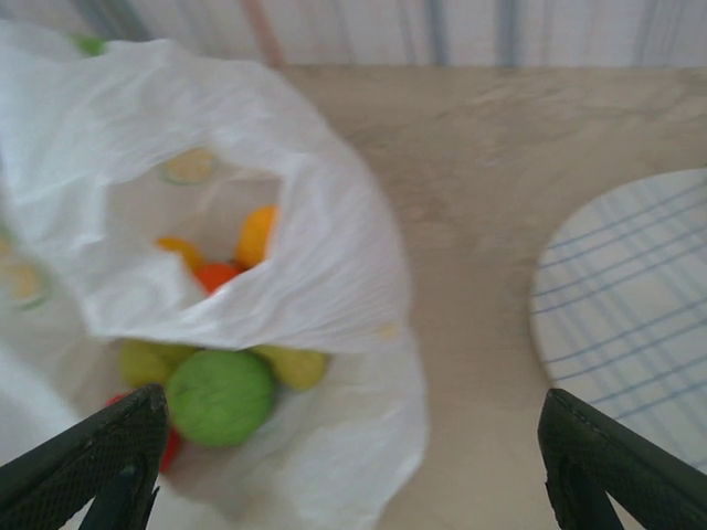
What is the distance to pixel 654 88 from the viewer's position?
0.41 m

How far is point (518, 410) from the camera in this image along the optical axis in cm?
28.5

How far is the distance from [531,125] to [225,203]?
1.116 feet

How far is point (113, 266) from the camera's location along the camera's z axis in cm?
19.0

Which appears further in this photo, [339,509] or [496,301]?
[496,301]

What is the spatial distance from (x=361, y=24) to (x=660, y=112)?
348 millimetres

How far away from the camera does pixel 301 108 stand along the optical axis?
0.24 m

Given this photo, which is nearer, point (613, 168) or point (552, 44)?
point (613, 168)

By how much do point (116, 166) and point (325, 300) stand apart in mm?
101

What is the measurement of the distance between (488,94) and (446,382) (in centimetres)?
33.0

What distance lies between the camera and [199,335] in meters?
0.19

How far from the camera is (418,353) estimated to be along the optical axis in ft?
1.08

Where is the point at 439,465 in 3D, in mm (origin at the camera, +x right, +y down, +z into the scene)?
(57, 131, 280)

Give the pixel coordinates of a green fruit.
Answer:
(221,395)

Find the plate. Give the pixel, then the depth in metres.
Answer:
[629, 299], 0.300 metres

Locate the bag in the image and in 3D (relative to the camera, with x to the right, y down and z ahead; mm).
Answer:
(276,299), at (-32, 16, 188)

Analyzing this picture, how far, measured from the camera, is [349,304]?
0.661 ft

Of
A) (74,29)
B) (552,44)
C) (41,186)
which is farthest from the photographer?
(74,29)

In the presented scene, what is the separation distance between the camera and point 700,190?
32.8cm

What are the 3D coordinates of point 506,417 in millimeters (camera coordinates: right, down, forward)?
(102, 102, 284)
